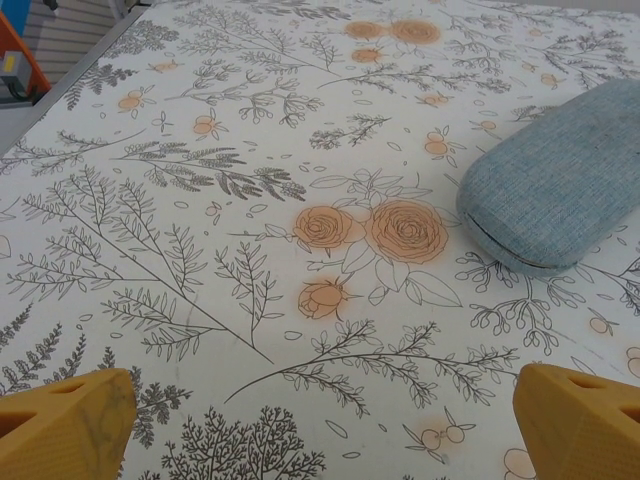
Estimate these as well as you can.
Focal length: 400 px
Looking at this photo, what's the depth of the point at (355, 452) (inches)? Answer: It's roughly 5.4 inches from the lens.
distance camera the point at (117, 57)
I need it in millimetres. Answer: It's about 288 millimetres away.
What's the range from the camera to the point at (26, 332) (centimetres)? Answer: Depth: 16.1 centimetres.
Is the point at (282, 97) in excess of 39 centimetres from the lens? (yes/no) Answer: no
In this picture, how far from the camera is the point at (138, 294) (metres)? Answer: About 0.172 metres from the camera.
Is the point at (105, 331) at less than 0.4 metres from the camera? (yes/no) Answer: yes
